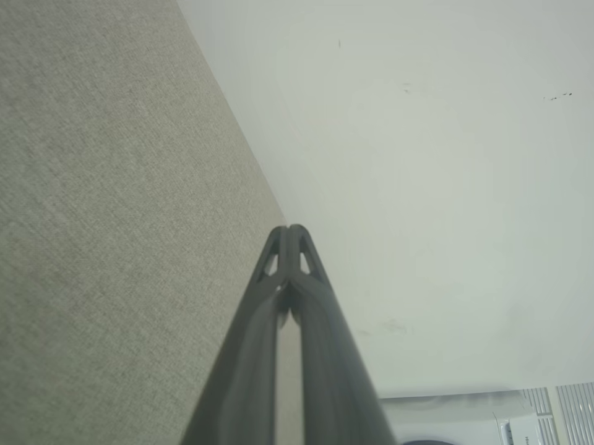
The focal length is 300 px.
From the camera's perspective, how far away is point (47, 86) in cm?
16.1

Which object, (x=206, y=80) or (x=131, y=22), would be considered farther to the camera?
(x=206, y=80)

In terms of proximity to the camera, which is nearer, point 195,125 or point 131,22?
point 131,22

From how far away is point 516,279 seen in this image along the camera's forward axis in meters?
0.81

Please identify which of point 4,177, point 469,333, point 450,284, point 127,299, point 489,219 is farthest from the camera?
point 469,333

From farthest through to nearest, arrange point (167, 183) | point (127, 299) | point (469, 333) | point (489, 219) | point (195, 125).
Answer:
point (469, 333), point (489, 219), point (195, 125), point (167, 183), point (127, 299)

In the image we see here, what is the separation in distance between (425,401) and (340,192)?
1.05 m

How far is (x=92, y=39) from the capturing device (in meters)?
0.20

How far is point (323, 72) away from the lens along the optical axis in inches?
21.08

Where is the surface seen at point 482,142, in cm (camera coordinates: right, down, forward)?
(37.0, -16.0, 58.8)

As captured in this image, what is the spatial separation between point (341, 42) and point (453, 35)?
0.612 ft

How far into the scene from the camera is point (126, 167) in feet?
0.66

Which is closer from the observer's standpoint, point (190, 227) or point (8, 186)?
point (8, 186)

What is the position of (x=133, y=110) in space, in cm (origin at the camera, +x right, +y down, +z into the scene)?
(-12.0, -8.3, 22.1)

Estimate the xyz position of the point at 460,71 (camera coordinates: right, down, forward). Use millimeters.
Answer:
(287, -267, 514)

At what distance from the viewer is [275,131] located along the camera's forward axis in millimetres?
611

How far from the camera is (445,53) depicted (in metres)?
0.50

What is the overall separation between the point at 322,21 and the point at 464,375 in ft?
4.06

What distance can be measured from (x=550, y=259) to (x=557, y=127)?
376mm

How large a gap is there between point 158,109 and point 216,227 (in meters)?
0.11

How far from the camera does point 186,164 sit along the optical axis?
0.867 feet

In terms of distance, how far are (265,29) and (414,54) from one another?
25.9 centimetres

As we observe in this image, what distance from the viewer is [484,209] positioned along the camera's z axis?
2.236 ft
